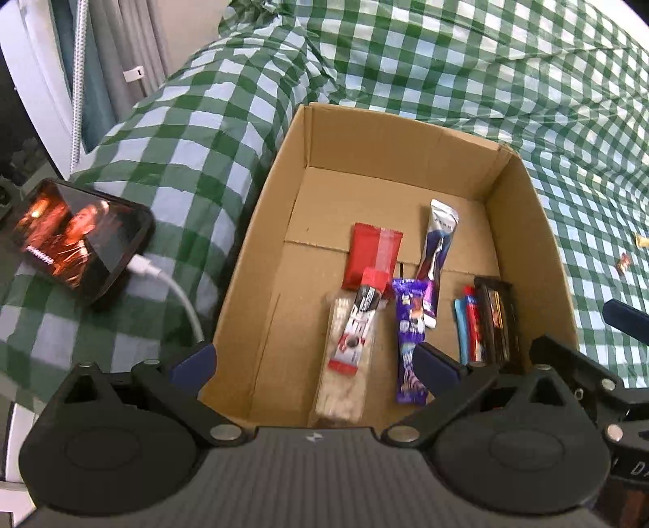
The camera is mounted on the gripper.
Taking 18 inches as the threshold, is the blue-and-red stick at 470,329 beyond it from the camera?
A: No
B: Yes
A
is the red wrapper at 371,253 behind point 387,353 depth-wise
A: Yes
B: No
A
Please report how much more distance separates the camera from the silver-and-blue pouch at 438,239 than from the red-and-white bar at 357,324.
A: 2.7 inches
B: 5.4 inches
A
